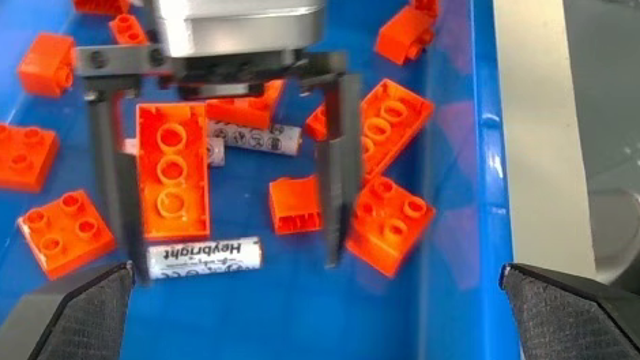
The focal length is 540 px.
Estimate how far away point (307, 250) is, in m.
0.221
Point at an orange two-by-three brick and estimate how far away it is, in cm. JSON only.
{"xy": [172, 164], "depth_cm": 21.9}
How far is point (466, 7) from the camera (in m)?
0.238
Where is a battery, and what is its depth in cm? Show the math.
Pixel: (204, 257)
Edges: (147, 263), (262, 251)
Span in the image = √((262 − 147)² + (263 − 251)²) = 116 px
Real span ≈ 4.4 cm
Distance = focal length × real span ÷ span in the image = 540 × 4.4 ÷ 116 = 20.5 cm
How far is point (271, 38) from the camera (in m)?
0.130
